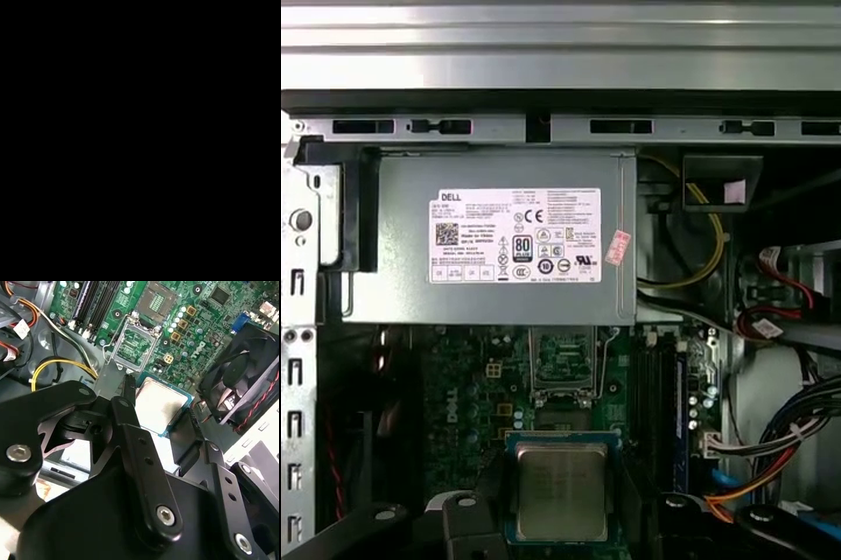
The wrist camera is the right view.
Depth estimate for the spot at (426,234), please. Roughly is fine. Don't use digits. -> eight inches
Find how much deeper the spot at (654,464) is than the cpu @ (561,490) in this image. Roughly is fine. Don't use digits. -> eight inches
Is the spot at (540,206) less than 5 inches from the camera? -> no
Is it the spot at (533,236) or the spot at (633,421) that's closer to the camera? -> the spot at (533,236)
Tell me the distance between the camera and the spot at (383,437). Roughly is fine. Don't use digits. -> nine inches
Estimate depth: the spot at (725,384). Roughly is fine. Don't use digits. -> fourteen inches
